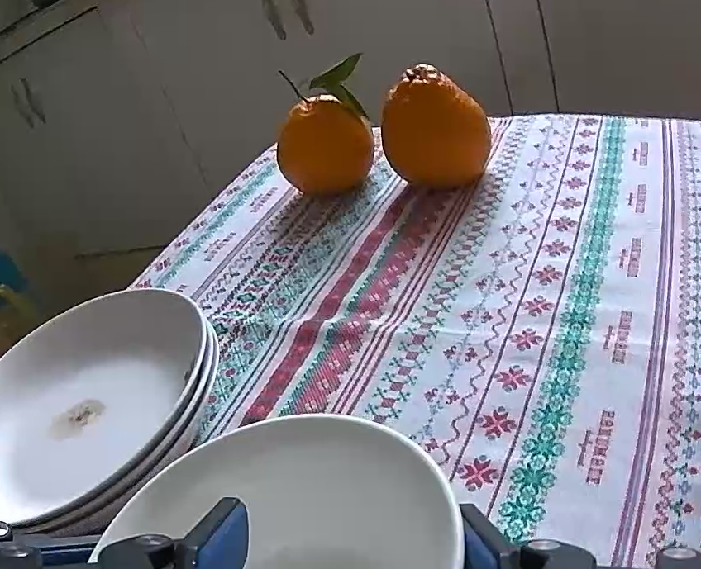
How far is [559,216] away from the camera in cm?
38.9

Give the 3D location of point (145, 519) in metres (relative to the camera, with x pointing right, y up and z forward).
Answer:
(-0.058, -0.065, 0.157)

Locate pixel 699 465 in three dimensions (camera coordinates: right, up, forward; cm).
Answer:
(14.5, -7.0, 21.6)

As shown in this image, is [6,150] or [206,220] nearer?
[206,220]

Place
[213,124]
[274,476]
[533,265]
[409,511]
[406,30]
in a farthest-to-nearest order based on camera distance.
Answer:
1. [213,124]
2. [406,30]
3. [533,265]
4. [274,476]
5. [409,511]

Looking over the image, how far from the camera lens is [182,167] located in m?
1.445

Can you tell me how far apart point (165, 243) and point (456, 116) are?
1.360 meters

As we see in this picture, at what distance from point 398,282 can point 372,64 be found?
0.851m

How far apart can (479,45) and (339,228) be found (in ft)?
2.359

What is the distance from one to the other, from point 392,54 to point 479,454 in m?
0.976

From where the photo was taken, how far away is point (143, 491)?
0.524ft

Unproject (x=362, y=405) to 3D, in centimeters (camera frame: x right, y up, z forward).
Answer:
(0.6, -6.0, 30.2)

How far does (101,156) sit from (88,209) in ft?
0.744

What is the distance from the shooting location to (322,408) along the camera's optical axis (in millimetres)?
309

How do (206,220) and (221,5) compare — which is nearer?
(206,220)

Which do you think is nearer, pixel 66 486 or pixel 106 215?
pixel 66 486

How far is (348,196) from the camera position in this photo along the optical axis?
496mm

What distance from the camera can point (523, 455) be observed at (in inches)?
9.83

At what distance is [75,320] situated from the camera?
38.0 centimetres

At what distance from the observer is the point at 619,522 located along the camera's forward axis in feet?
0.685

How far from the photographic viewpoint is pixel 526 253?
368mm

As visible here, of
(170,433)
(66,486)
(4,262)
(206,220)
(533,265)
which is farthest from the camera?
(4,262)

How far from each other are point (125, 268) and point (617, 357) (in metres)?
1.679
